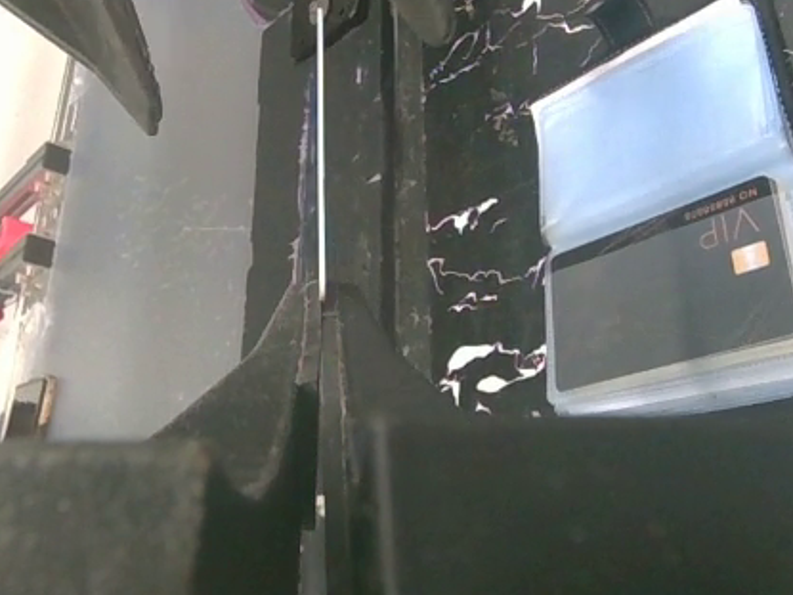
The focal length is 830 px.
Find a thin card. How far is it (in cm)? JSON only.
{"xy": [675, 291], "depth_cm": 26.8}
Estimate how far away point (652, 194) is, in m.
0.292
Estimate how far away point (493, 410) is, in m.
0.334
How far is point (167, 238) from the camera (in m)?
0.631
